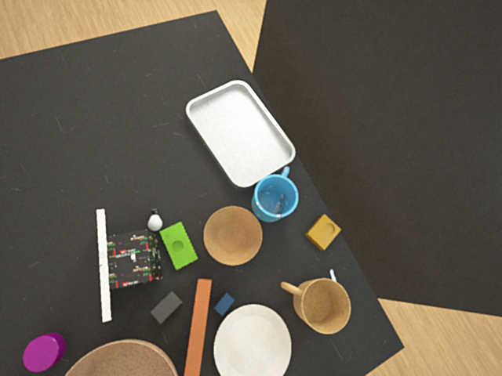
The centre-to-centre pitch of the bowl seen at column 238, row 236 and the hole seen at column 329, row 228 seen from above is 217 millimetres.
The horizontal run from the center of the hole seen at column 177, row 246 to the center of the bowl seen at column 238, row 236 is 112 millimetres.
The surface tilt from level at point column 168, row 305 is 0 deg.
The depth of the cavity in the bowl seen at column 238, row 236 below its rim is 52 millimetres.
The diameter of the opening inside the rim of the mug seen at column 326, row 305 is 90 millimetres.
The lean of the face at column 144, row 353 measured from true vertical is 90 deg.
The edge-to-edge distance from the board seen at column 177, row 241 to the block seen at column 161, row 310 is 40 millimetres.
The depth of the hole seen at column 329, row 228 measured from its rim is 5 millimetres.
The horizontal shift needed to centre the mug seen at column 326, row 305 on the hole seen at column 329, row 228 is 157 millimetres.
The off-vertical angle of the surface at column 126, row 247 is 90 deg.
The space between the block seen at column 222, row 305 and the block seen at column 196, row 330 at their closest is 11 millimetres.
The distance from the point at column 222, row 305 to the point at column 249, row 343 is 91 millimetres.
